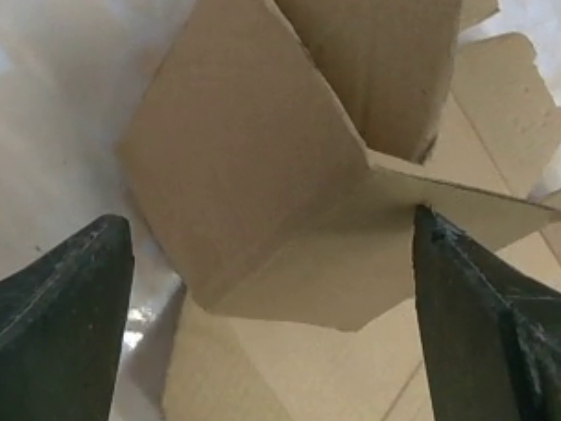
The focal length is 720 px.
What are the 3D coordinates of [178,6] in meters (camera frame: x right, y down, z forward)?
(-0.037, -0.073, 0.251)

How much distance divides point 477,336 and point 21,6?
0.567 ft

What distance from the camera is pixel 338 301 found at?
200 millimetres

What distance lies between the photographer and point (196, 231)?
187 millimetres

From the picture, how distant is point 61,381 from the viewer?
104 millimetres

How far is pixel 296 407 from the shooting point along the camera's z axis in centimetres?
24.7

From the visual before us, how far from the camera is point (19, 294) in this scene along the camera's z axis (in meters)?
0.10

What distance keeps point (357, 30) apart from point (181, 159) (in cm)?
6.7

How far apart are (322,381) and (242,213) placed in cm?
11.1

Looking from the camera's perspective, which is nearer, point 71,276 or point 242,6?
point 71,276

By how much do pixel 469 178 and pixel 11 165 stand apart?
20.9 cm

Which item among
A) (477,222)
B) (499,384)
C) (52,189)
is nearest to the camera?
(499,384)

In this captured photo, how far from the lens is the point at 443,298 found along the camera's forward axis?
12.2cm

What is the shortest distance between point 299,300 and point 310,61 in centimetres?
7.8

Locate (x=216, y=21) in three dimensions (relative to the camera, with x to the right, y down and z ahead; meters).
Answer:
(-0.014, -0.040, 0.150)

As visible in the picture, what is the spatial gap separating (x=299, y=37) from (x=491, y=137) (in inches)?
9.00

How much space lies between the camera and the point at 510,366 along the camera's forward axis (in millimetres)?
89

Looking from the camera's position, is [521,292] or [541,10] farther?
[541,10]

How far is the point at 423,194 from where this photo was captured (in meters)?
0.14

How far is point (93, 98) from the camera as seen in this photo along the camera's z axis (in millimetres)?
223

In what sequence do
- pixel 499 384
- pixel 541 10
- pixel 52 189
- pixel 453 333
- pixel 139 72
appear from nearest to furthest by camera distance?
pixel 499 384, pixel 453 333, pixel 52 189, pixel 139 72, pixel 541 10

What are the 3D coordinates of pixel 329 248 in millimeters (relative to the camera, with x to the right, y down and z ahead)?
(11, 8, 162)

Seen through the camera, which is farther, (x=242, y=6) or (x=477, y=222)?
(x=477, y=222)
